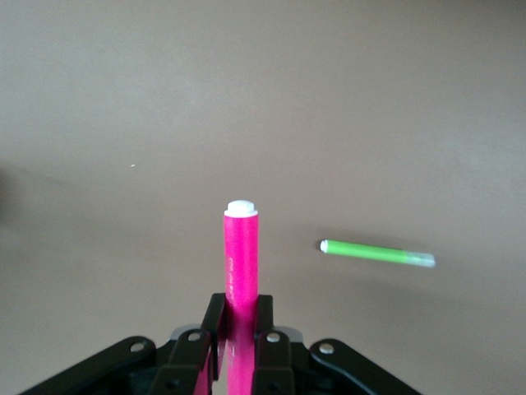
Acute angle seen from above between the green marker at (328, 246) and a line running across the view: 8°
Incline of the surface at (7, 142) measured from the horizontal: 0°
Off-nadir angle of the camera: 8°
